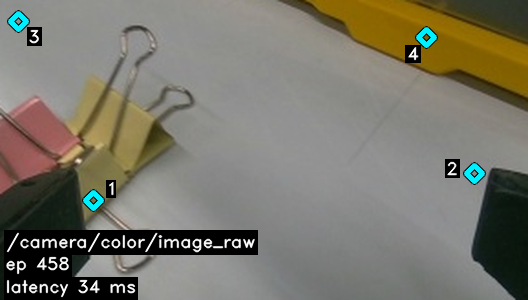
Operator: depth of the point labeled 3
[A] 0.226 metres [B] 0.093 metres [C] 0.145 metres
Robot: [A]
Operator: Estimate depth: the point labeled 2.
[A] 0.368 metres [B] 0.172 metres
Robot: [B]
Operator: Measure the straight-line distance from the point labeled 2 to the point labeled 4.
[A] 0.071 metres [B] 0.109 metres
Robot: [A]
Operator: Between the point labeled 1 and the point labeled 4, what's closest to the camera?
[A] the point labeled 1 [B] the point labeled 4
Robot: [A]
